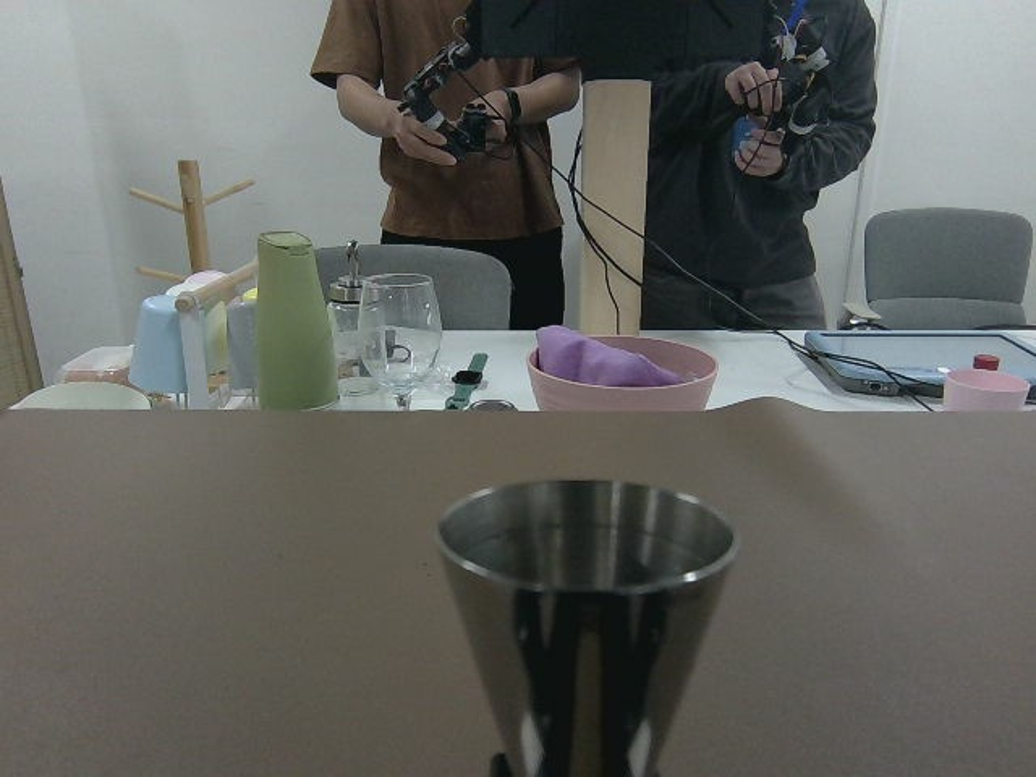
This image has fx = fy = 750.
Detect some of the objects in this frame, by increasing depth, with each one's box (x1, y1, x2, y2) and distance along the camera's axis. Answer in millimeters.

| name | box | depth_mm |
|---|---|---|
| green vase | [256, 231, 338, 410] | 655 |
| clear wine glass | [358, 274, 442, 410] | 659 |
| pink bowl | [526, 335, 719, 411] | 721 |
| blue cup | [130, 295, 188, 393] | 733 |
| pink cup | [944, 369, 1030, 411] | 747 |
| white plate | [15, 382, 151, 410] | 772 |
| purple cloth | [536, 325, 688, 387] | 787 |
| gray office chair | [316, 244, 512, 330] | 1310 |
| gray office chair | [845, 207, 1033, 330] | 2096 |

